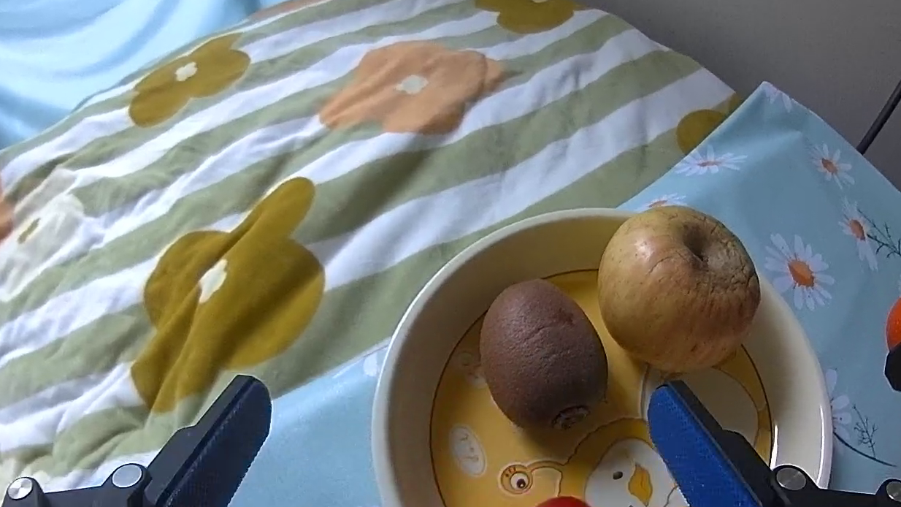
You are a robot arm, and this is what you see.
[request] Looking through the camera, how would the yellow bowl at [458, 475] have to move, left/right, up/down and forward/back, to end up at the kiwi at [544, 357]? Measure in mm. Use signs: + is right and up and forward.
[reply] +32, +52, -5
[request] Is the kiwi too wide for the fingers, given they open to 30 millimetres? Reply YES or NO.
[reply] YES.
